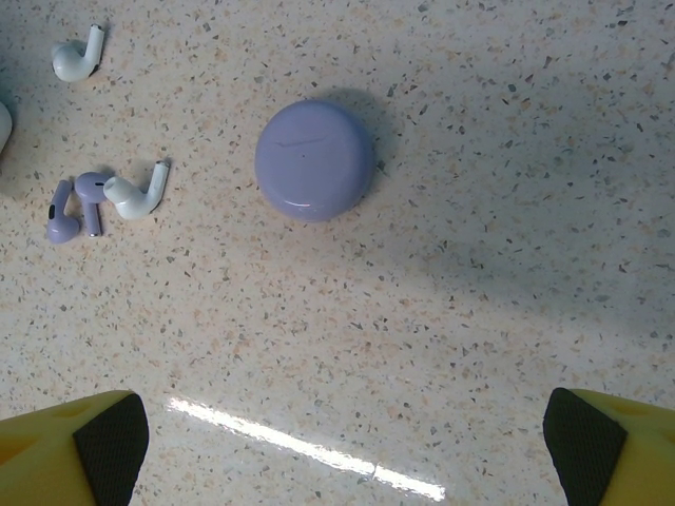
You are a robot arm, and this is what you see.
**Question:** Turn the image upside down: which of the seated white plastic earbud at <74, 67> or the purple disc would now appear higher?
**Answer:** the purple disc

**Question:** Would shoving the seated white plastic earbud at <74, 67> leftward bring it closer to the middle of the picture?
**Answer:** no

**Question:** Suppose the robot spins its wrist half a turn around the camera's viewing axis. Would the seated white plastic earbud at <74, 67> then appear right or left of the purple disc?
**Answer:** right

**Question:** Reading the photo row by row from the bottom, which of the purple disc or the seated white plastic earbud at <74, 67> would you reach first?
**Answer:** the purple disc

